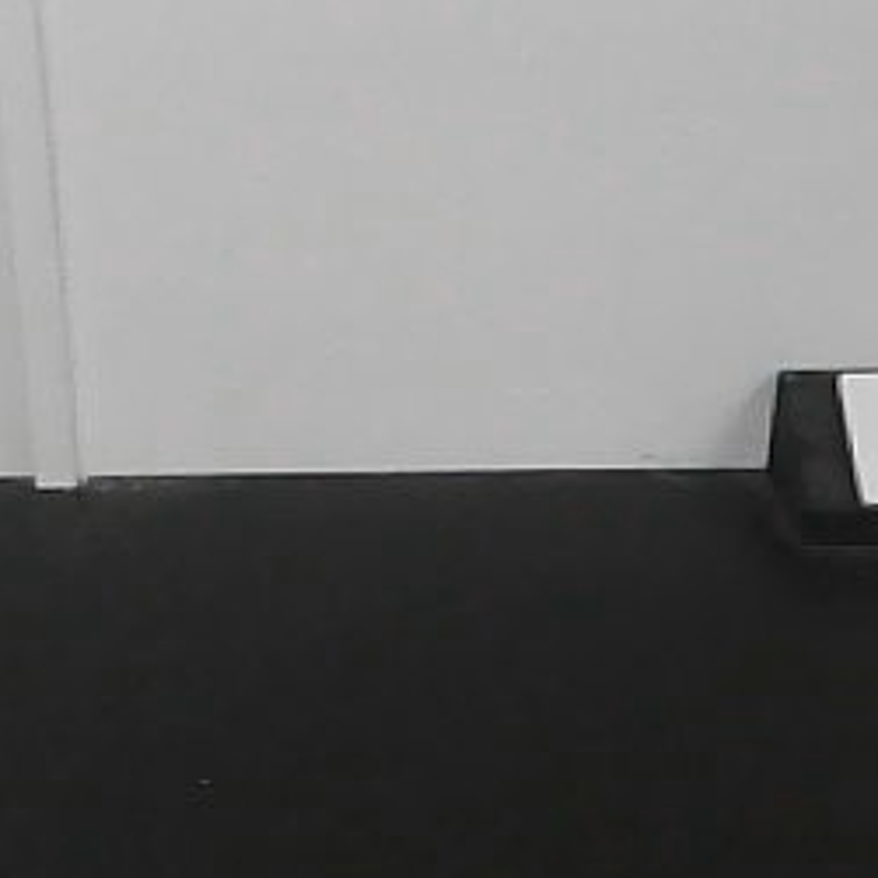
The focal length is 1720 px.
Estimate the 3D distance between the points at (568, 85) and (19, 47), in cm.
30.0
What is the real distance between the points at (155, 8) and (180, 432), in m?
0.259
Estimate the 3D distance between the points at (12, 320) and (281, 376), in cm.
16.2
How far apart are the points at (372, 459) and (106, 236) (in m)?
0.213
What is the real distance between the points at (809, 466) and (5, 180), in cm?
48.5
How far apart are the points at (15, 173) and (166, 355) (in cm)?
14.2
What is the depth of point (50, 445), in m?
1.032
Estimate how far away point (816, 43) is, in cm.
94.4
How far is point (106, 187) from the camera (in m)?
0.976
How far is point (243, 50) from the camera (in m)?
0.943
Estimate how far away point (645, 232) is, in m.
0.990
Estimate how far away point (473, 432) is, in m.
1.044
